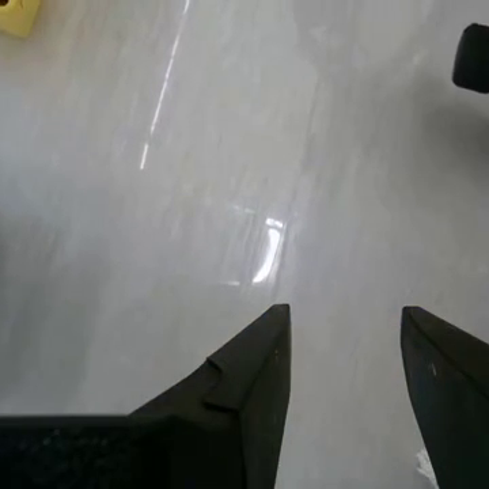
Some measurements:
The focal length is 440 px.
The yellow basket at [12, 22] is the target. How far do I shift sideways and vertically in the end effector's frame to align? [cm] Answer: left 21.4, then up 9.9
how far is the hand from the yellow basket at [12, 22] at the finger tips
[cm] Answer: 33.4
